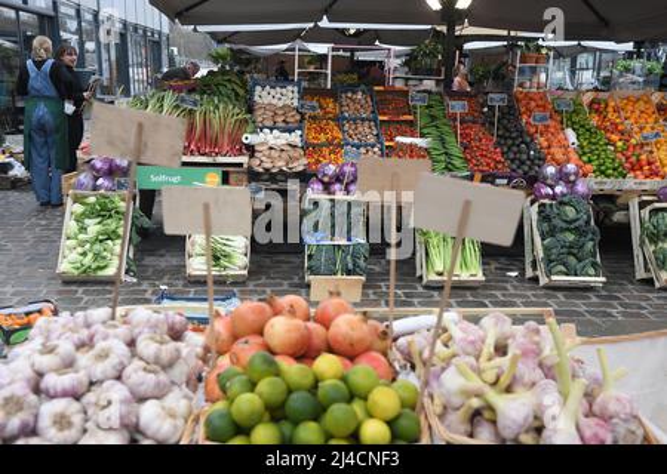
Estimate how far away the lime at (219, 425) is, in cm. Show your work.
Endpoints: (221, 407), (220, 442)
Real size ≈ 10.4 cm
Size in the image = √((221 - 220)² + (442 - 407)²) = 35 px
Focal length ≈ 610 px
Depth = focal length × real size / size in the image = 610 × 10.4 / 35 = 181.3 cm
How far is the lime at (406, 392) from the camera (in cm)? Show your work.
Endpoints: (404, 379), (404, 407)
Real size ≈ 9.2 cm
Size in the image = 407 - 379 = 28 px
Depth = focal length × real size / size in the image = 610 × 9.2 / 28 = 200.4 cm
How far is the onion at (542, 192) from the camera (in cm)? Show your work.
Endpoints: (532, 191), (553, 191)
Real size ≈ 21.1 cm
Size in the image = 553 - 532 = 21 px
Depth = focal length × real size / size in the image = 610 × 21.1 / 21 = 612.9 cm
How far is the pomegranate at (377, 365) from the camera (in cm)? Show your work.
Endpoints: (357, 356), (395, 377)
Real size ≈ 15.2 cm
Size in the image = √((395 - 357)² + (377 - 356)²) = 43 px
Depth = focal length × real size / size in the image = 610 × 15.2 / 43 = 215.6 cm
